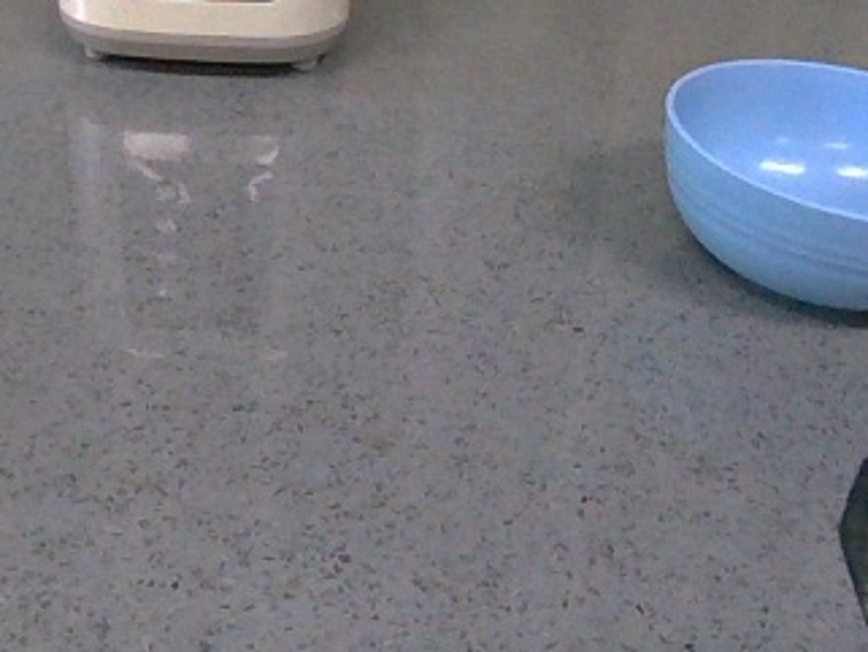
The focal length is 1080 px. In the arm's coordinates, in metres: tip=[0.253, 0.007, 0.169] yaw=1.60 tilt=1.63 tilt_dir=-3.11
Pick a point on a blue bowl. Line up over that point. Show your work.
Blue bowl: at (861, 179)
Spot straight below the gripper: below the image
Gap right in the image ≈ 0.227 m
Gap up in the image ≈ 0.319 m
Image right, in the arm's axes = (cos(yaw), sin(yaw)) = (cos(1.60), sin(1.60)) = (-0.029, 1.000)
Image up, in the arm's axes = (-sin(yaw), cos(yaw)) = (-1.000, -0.029)
Move = gap right · image right + gap up · image up = 0.227 · (-0.029, 1.000) + 0.319 · (-1.000, -0.029) = (-0.326, 0.218) m
Target = tip + move = (0.253, 0.007) + (-0.326, 0.218) = (-0.073, 0.225) m
Distance to move = √((-0.326)² + 0.218²) = 0.392 m
Lined up to begin with (within 0.02 m)? 0.392 ≥ 0.02, so no
